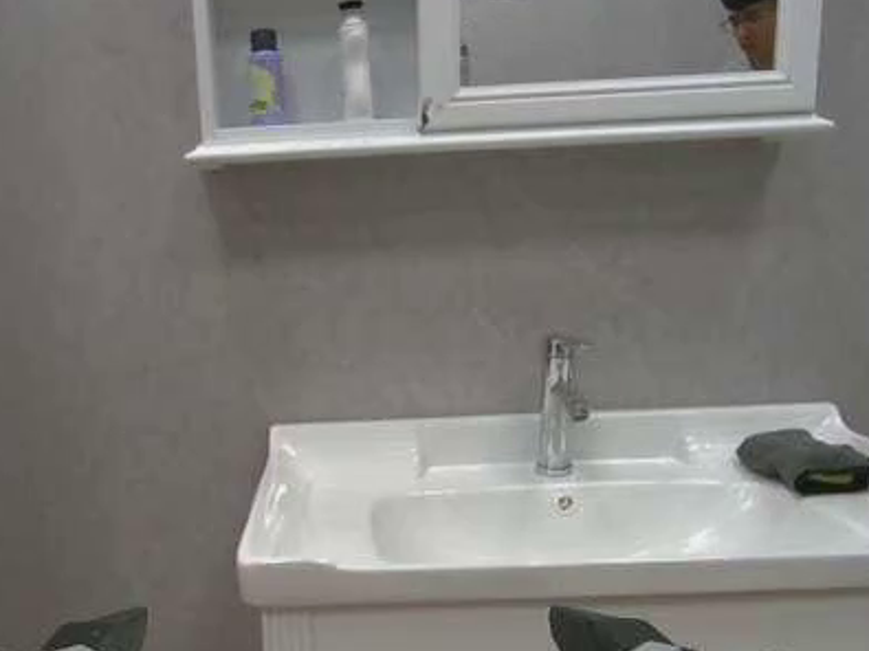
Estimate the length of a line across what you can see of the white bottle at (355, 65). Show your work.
True size ≈ 14.4 cm
Edge pixels: (352, 0), (359, 117)
Apparent size = √((359 - 352)² + (117 - 0)²) = 117 px
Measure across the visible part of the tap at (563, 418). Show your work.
True size ≈ 18.9 cm
Edge pixels: (559, 475), (571, 337)
Apparent size = √((571 - 559)² + (475 - 337)²) = 139 px
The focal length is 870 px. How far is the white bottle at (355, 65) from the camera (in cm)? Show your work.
Depth = focal length × true size / apparent size = 870 × 14.4 / 117 = 107.1 cm
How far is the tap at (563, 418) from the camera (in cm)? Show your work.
Depth = focal length × true size / apparent size = 870 × 18.9 / 139 = 118.3 cm
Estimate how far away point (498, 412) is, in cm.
123.3
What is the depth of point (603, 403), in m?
1.225
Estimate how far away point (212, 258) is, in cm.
119.6
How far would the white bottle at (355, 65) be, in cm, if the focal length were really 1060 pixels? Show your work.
Depth = focal length × true size / apparent size = 1060 × 14.4 / 117 = 130.5 cm
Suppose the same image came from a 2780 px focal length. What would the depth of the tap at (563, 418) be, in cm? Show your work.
Depth = focal length × true size / apparent size = 2780 × 18.9 / 139 = 378.0 cm
